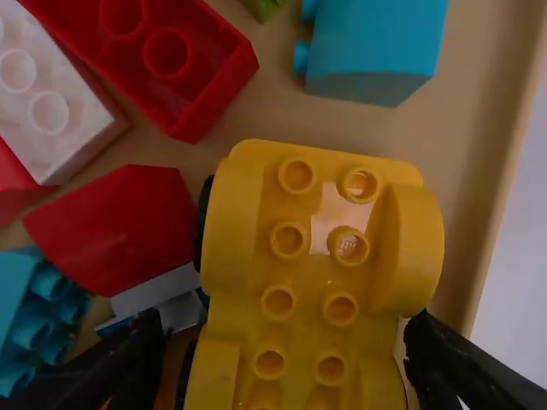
**Question:** is the white block located at (63, 110) on the gripper's right side
Return JSON.
**Answer:** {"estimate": false}

**Question:** Find the distance between the white block located at (63, 110) and the camera. I need it in inches. Return JSON.
**Answer:** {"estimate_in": 3.8}

**Question:** I'm teleoperating. How do I nudge the gripper in its own frame to get to the yellow car-shaped block located at (315, 265) (inches)? Return JSON. Use signs: + is right and up and forward.
**Answer:** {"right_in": 0.3, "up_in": 1.1, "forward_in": -0.3}

**Question:** Seen from my wrist camera, is the white block located at (63, 110) above or below my line, and how far (inches)? Return JSON. Positive means up.
**Answer:** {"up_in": 2.2}

